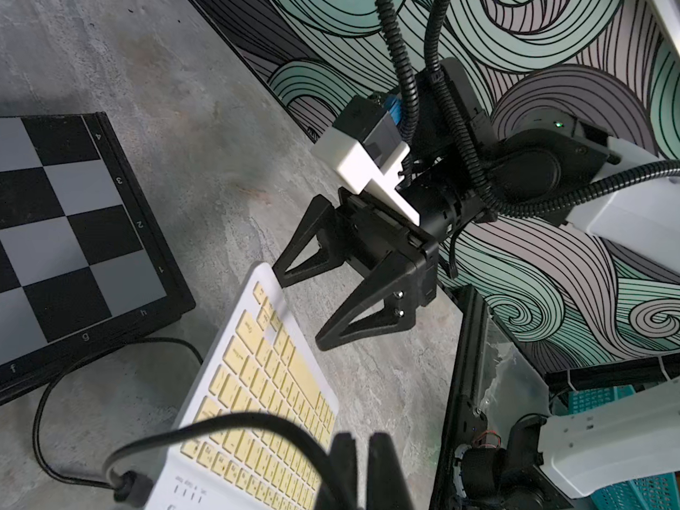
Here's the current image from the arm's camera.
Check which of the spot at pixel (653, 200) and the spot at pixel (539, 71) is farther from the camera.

Measured from the camera, the farther of the spot at pixel (653, 200) and the spot at pixel (539, 71) is the spot at pixel (539, 71).

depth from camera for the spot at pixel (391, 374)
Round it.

The camera is separated from the spot at pixel (391, 374) by 50 cm.

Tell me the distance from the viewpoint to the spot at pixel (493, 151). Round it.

The spot at pixel (493, 151) is at a depth of 29 cm.

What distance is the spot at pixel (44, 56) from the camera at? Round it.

In camera coordinates, the spot at pixel (44, 56) has a depth of 35 cm.

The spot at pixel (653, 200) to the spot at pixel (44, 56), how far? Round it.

Taking depth into account, the spot at pixel (653, 200) and the spot at pixel (44, 56) are 53 cm apart.

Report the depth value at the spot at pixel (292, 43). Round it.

The distance between the lens and the spot at pixel (292, 43) is 55 cm.

